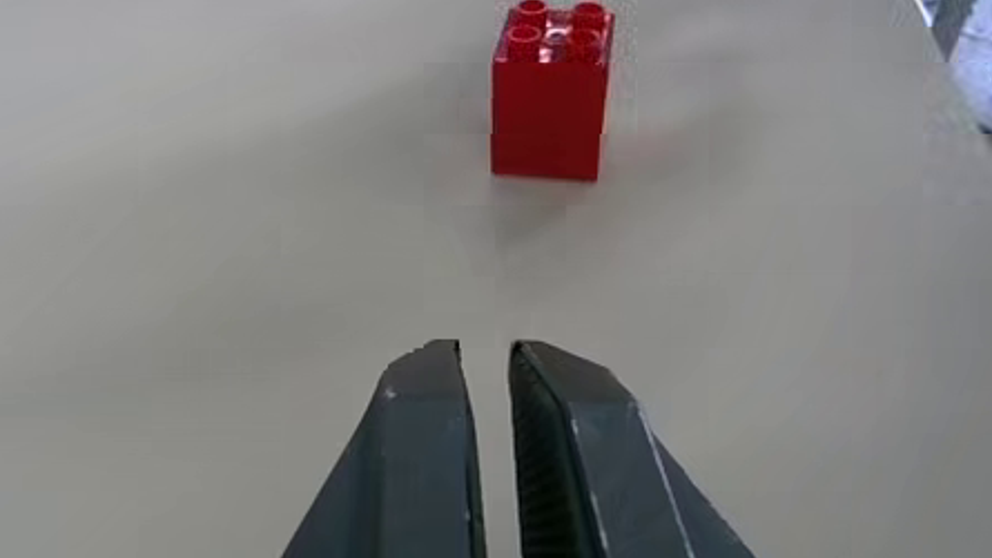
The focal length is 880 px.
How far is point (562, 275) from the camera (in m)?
0.238
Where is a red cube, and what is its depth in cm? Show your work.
Location: (551, 88)
Edge pixels: (541, 176), (556, 7)
Size in pixels = sqrt((556 - 541)^2 + (176 - 7)^2) = 170 px
Actual size: about 5.0 cm
Depth = focal length * actual size / size in pixels = 880 * 5.0 / 170 = 25.9 cm
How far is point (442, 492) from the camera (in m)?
0.066
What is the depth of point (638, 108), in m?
0.289
